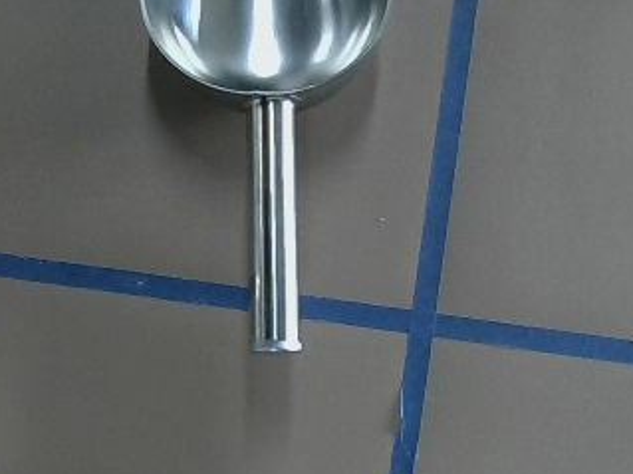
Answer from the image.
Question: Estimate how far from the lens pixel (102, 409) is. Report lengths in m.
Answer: 0.375 m, roughly.

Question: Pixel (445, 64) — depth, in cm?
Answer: Depth: 38.9 cm.

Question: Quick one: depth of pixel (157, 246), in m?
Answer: Roughly 0.381 m.

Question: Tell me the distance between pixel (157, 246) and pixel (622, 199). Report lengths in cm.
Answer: Approximately 19.4 cm.

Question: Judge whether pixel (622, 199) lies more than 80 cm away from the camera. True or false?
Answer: False

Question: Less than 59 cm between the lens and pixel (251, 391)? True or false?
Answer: True

